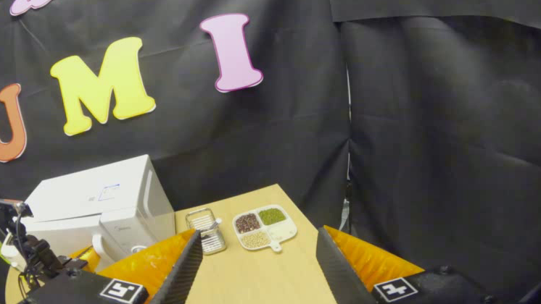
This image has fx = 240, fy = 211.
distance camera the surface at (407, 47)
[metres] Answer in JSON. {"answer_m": 0.559}
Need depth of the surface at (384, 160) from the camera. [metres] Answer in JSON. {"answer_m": 0.860}
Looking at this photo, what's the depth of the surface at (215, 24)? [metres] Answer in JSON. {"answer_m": 0.652}
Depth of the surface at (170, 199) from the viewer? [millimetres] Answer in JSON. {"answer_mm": 818}
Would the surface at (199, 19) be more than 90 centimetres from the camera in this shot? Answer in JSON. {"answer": false}
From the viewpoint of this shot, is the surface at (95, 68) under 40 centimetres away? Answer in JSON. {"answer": false}
